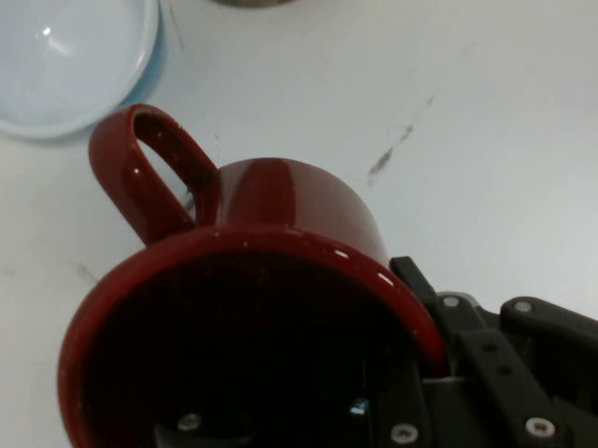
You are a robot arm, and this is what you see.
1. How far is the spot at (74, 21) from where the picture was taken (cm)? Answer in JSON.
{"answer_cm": 38.9}
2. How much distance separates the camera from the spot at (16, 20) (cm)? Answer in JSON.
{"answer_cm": 38.0}
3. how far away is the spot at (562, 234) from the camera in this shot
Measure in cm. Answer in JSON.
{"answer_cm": 36.3}
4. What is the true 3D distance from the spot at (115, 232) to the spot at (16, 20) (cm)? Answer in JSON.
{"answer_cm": 15.6}
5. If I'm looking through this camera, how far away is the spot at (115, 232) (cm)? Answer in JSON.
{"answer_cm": 40.1}
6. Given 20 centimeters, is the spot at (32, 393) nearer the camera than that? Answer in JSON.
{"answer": false}
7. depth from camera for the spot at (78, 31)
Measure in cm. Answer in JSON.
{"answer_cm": 38.9}
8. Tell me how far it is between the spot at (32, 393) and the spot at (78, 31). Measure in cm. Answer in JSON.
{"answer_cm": 25.8}
